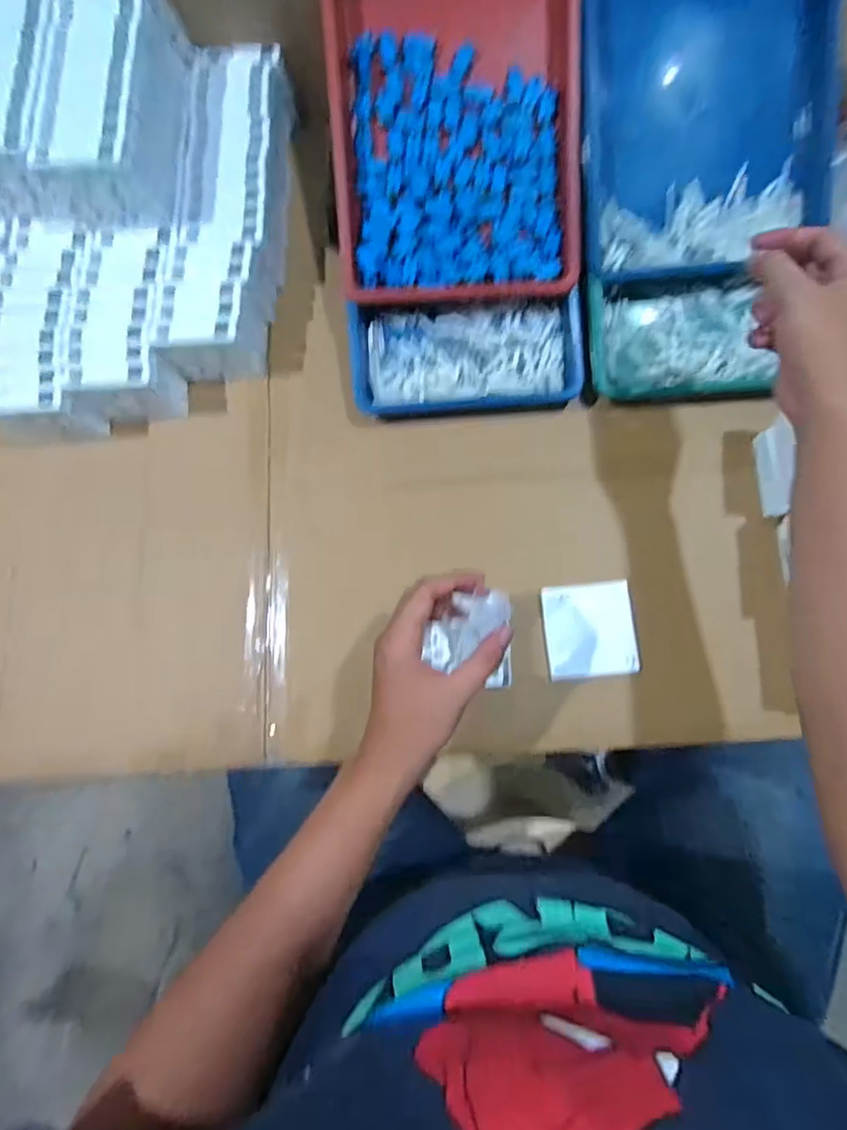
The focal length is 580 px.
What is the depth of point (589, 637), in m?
0.567
